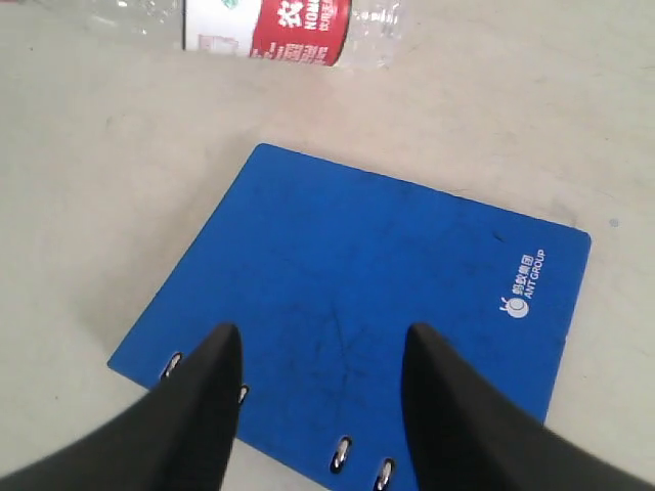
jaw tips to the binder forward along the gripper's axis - 14.0 centimeters.
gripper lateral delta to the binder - Left 0.1 centimeters.
